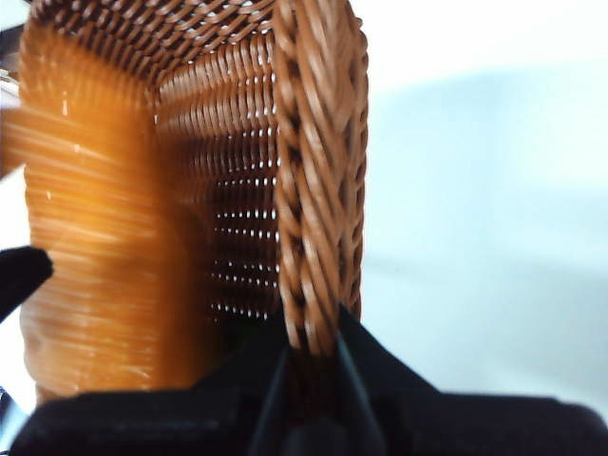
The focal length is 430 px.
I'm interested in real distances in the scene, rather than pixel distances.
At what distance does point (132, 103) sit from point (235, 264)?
112 mm

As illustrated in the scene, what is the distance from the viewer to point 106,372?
0.206 meters

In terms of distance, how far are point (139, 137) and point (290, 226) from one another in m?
0.176

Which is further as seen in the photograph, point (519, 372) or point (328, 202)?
point (519, 372)

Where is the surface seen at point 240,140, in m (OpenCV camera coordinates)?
(-0.035, -0.043, 0.212)

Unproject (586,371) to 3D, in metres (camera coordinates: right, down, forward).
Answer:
(0.156, 0.082, 0.243)

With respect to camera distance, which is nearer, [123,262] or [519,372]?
[123,262]

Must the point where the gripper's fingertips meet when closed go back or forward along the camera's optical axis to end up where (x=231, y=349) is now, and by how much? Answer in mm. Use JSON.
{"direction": "forward", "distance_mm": 96}

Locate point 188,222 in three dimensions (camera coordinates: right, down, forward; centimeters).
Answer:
(-6.8, -0.2, 23.8)

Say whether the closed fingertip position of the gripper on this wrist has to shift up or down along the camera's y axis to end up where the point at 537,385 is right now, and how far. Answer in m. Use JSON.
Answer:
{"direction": "down", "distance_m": 0.064}

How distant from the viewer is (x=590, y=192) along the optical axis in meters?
0.274

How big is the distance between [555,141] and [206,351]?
0.265m

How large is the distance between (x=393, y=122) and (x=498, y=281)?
6.58 inches

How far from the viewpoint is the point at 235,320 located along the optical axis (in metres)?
0.219

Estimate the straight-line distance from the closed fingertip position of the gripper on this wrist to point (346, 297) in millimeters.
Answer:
13

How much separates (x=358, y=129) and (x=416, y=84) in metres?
0.279

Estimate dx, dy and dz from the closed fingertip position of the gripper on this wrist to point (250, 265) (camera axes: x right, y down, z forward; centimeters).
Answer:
(-3.1, -1.0, 8.9)

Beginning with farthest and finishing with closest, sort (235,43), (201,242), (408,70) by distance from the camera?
(408,70) > (201,242) > (235,43)

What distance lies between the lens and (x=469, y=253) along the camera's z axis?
30.3 centimetres

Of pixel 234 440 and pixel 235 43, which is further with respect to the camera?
pixel 235 43

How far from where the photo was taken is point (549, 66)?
319mm

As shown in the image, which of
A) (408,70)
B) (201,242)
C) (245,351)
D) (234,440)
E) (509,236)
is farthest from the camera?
(408,70)

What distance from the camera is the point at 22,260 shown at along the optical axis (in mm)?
183

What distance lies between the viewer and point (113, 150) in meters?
0.233

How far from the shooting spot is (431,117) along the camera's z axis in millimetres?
359

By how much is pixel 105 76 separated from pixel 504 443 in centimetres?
25.0

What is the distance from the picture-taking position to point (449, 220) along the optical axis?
1.047 feet
